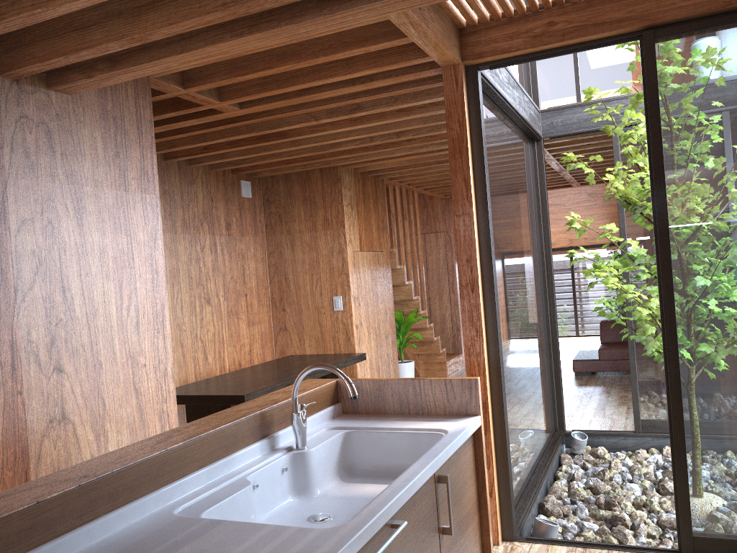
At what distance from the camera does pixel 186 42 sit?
2089 mm

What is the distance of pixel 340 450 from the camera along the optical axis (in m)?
2.19

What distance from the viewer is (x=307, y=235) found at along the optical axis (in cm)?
572

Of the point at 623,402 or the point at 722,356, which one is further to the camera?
the point at 623,402

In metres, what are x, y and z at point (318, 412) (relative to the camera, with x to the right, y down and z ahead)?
(-0.22, 0.48, 2.30)

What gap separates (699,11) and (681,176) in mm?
670

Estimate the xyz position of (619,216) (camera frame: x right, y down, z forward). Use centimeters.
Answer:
(178, -47, 473)

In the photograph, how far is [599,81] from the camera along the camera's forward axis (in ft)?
15.6

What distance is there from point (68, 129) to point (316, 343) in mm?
3564

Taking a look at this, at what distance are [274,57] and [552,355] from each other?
10.3ft

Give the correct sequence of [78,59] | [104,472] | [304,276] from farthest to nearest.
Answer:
[304,276] → [78,59] → [104,472]

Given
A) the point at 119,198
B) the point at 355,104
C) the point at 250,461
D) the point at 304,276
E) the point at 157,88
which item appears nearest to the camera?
the point at 250,461

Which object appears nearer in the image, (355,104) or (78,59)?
(78,59)

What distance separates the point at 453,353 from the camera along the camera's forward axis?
8720 millimetres

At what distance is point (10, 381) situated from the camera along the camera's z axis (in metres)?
2.12

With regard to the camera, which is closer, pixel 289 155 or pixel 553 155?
pixel 289 155

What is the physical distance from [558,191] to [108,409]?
835 centimetres

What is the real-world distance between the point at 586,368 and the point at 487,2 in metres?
5.36

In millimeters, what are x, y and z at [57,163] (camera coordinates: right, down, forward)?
(-1186, -431, 2353)

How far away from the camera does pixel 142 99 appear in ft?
9.12

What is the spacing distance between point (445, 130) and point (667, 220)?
2056mm

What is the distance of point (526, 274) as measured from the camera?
168 inches

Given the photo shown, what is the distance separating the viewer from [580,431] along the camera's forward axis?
4.78 meters
